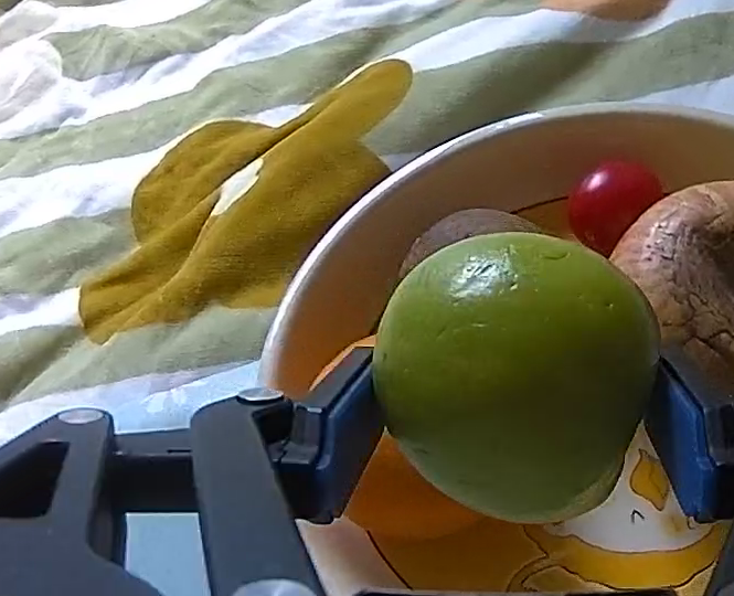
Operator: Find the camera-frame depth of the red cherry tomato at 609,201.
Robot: 0.254 metres
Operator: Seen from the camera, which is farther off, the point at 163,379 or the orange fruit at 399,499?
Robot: the point at 163,379
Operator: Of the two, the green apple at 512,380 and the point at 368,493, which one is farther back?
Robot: the point at 368,493
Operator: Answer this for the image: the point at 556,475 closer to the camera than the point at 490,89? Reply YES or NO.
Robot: YES
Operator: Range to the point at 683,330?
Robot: 0.179 metres
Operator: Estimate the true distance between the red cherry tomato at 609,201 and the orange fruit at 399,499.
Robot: 0.119 metres
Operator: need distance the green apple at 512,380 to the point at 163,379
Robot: 0.429 metres
